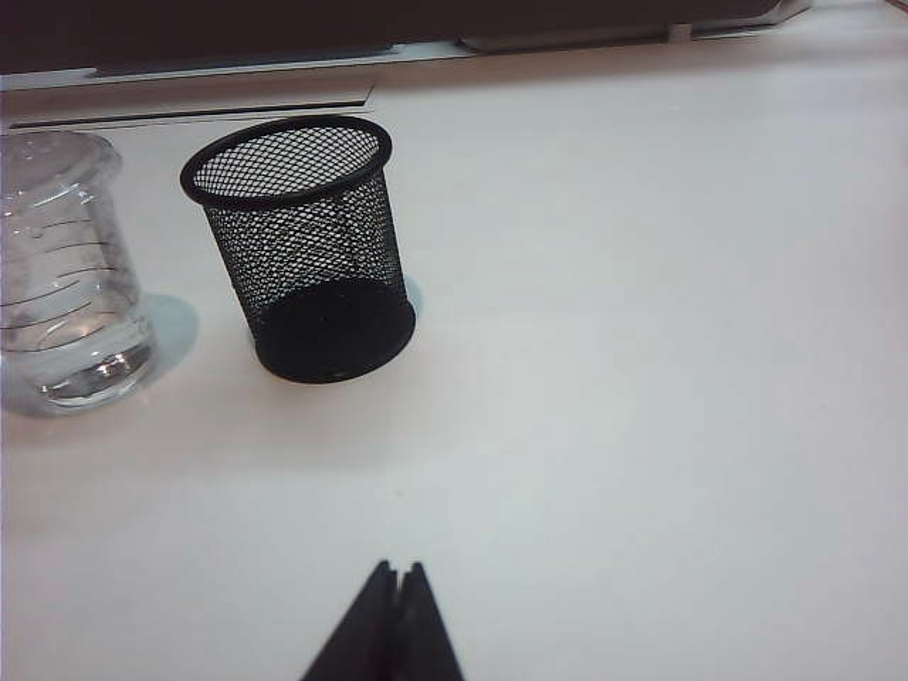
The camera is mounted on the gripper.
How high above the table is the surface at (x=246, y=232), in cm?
7.8 centimetres
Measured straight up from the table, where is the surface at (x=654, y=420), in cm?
0.0 centimetres
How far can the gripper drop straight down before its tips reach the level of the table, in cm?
11.7 centimetres
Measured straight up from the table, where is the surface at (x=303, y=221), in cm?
8.1 centimetres
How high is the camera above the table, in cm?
20.4 centimetres
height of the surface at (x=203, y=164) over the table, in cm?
9.5 centimetres
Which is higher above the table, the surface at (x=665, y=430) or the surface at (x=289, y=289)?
the surface at (x=289, y=289)
